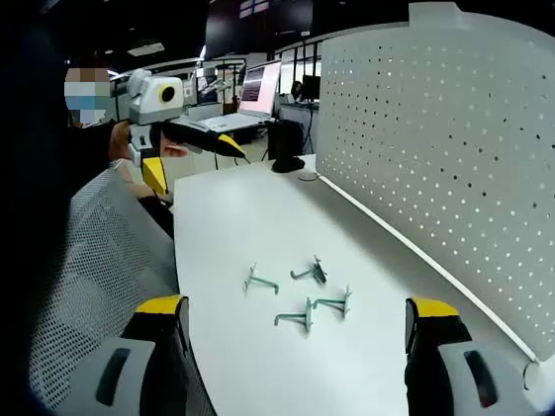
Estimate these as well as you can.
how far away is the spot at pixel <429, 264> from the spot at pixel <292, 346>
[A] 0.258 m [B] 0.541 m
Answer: [A]
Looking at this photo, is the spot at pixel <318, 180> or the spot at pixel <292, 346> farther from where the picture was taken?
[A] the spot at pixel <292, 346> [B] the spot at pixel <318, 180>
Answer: [B]
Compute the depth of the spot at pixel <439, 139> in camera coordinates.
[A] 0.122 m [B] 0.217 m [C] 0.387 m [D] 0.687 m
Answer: [B]
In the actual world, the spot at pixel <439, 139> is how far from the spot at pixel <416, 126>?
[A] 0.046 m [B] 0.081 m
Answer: [A]
